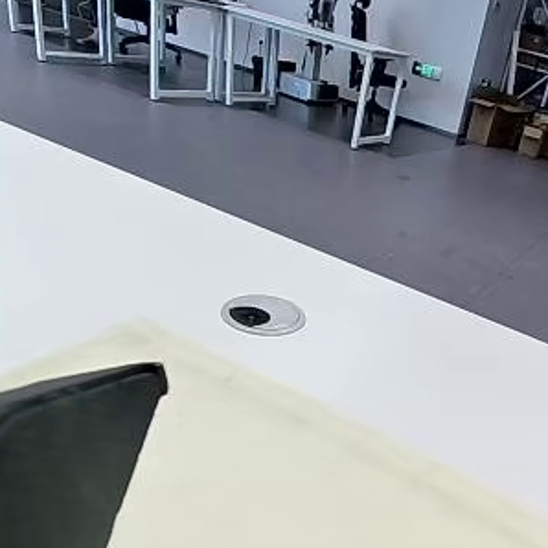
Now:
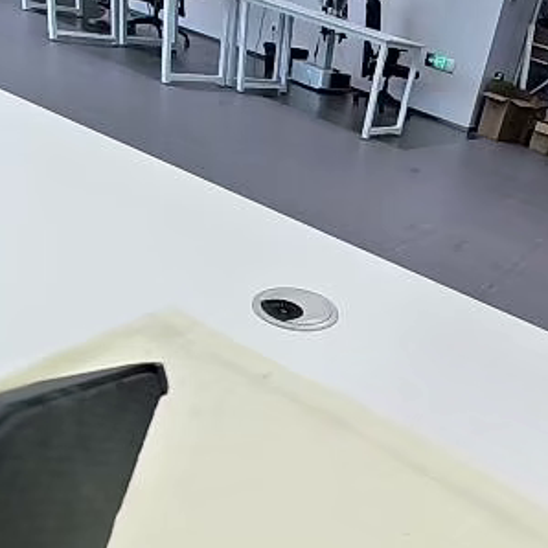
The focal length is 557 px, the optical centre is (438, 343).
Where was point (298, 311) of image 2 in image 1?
[266, 317]
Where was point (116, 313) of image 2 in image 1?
[87, 324]
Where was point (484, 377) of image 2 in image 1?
[445, 375]
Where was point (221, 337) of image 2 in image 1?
[188, 344]
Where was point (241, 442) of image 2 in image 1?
[203, 441]
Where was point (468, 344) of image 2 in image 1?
[431, 344]
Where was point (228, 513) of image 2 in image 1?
[187, 506]
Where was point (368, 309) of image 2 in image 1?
[335, 314]
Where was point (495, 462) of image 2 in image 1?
[449, 453]
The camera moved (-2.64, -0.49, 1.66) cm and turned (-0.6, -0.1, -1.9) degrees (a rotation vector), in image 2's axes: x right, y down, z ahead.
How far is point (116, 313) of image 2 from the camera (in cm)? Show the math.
In image 1: (87, 324)
Lens distortion: small
Corrected for the turn = (87, 324) rotated by (0.6, 0.1, 1.9) degrees = (89, 307)
Parallax in x = 89 - 116 = -27 px
Pixels from centre = 89 - 438 = -349 px
Depth = (focal length * move right - pixels from centre * move ahead) / parallax = (557 * (-2.64) - (-349) * 1.66) / (-27) = (-1470.48 - (-579.34)) / (-27) = -891.14 / (-27) = 33.0 cm
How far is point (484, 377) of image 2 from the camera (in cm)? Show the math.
In image 1: (445, 375)
Lens distortion: small
Corrected for the turn = (445, 375) rotated by (0.6, 0.1, 1.9) degrees = (445, 369)
Parallax in x = 445 - 484 = -39 px
Pixels from centre = 445 - 438 = 7 px
Depth = (focal length * move right - pixels from centre * move ahead) / parallax = (557 * (-2.64) - 7 * 1.66) / (-39) = (-1470.48 - 11.62) / (-39) = -1482.1 / (-39) = 38.0 cm
